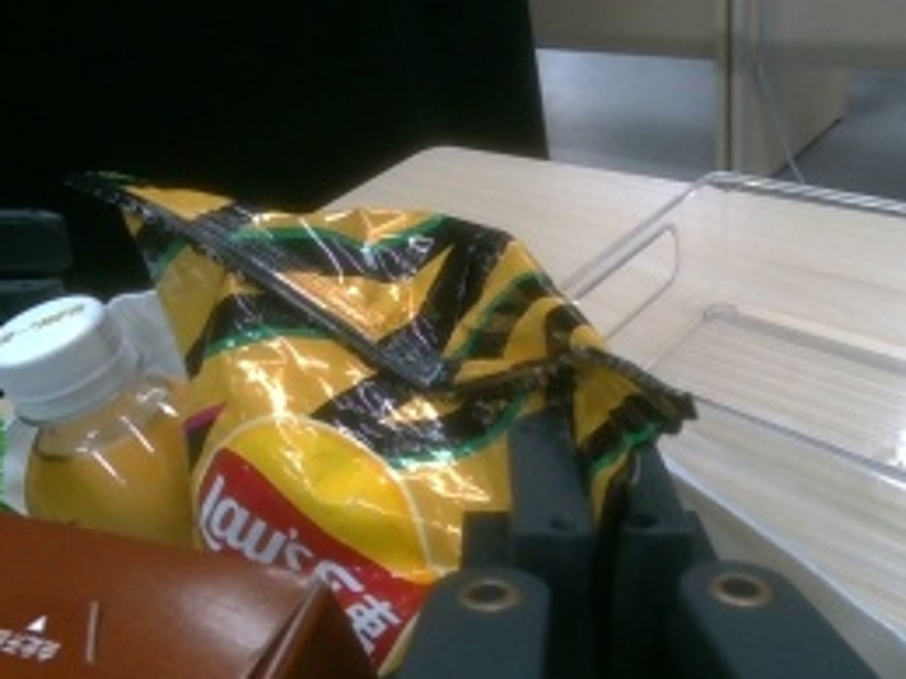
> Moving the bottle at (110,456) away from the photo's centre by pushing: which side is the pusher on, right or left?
Right.
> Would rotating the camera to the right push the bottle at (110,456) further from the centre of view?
Yes.
